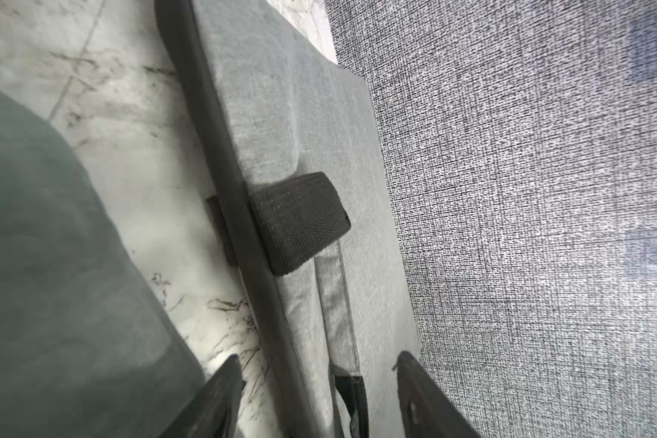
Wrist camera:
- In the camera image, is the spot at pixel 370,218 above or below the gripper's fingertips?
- above
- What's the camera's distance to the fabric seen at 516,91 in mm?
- approx. 340 mm
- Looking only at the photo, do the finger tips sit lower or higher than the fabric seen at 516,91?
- lower
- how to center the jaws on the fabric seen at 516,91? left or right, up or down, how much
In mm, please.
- right: 284 mm / up: 86 mm
